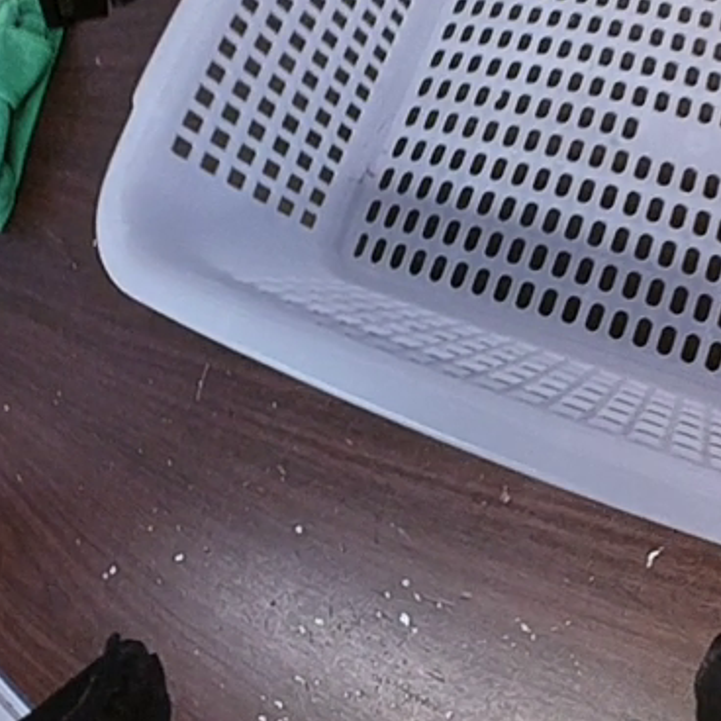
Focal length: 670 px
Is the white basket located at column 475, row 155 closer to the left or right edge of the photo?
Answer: right
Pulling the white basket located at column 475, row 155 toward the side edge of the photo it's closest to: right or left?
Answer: right
